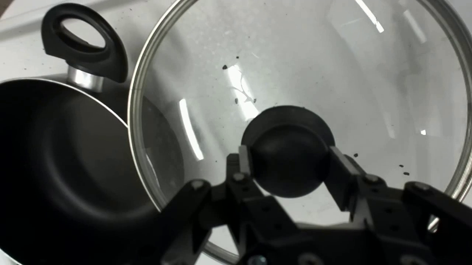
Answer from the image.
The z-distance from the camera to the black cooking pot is 41.2 centimetres.
